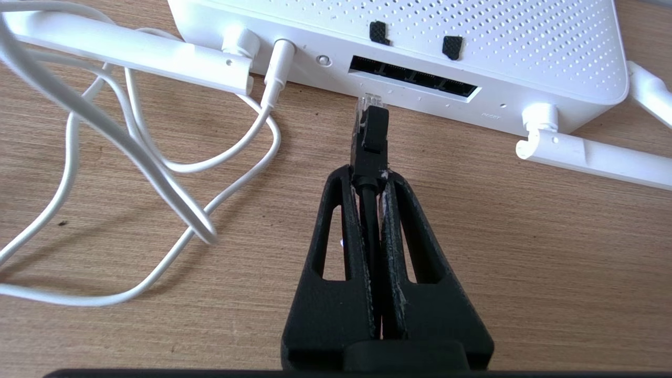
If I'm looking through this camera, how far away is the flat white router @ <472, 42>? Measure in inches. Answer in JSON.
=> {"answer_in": 5.2}
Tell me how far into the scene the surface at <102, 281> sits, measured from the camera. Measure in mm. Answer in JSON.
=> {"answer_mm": 115}
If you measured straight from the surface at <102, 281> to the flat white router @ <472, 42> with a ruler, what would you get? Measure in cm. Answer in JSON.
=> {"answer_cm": 16.1}
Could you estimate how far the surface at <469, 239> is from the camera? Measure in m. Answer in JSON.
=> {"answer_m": 0.141}
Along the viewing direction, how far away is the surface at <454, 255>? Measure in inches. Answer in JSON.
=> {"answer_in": 5.4}
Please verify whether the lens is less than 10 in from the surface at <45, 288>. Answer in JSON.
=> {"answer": true}
